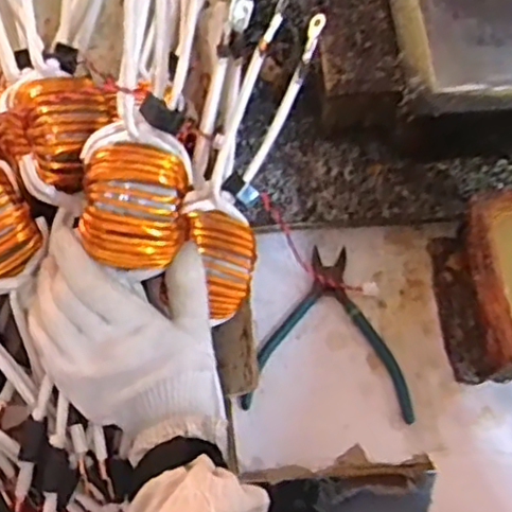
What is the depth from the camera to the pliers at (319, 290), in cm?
53.2
